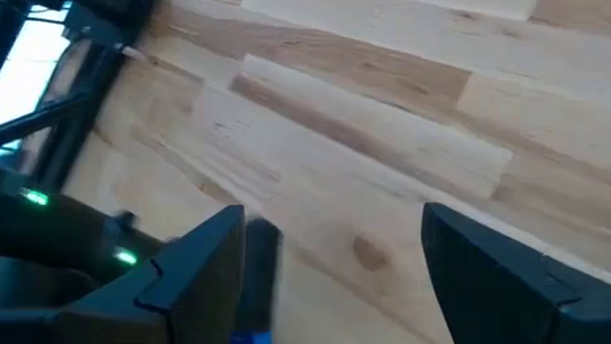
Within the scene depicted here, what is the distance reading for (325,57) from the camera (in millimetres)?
382

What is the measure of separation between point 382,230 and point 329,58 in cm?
16.1

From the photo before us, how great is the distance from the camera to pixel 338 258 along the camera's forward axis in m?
0.332

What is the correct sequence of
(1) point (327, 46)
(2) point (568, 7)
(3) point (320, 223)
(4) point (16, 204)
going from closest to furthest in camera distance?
(4) point (16, 204) < (2) point (568, 7) < (3) point (320, 223) < (1) point (327, 46)

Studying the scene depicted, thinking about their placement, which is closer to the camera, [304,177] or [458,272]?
[458,272]

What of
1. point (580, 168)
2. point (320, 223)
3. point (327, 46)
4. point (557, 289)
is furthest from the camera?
point (327, 46)

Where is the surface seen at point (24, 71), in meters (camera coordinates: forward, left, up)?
(0.748, 0.510, 0.182)

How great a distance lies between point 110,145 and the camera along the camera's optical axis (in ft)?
1.786

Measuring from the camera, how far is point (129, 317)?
5.6 centimetres

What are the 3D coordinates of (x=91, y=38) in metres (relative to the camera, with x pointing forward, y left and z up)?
(0.593, 0.308, 0.191)

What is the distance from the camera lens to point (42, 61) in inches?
27.90

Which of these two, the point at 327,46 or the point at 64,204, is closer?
the point at 64,204

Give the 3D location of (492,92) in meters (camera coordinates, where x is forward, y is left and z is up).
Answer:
(0.295, -0.130, 0.055)

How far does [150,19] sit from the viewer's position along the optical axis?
562 mm

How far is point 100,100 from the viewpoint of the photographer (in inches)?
22.74

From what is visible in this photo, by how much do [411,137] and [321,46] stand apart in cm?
12.8

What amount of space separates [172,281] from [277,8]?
0.407 meters

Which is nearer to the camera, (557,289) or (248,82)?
(557,289)

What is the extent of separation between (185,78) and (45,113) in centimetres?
20.2

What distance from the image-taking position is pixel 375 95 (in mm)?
345

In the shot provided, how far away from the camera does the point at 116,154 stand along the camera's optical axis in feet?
1.752

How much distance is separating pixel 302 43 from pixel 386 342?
26.6 cm

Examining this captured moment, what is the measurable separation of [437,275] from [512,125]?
222 mm
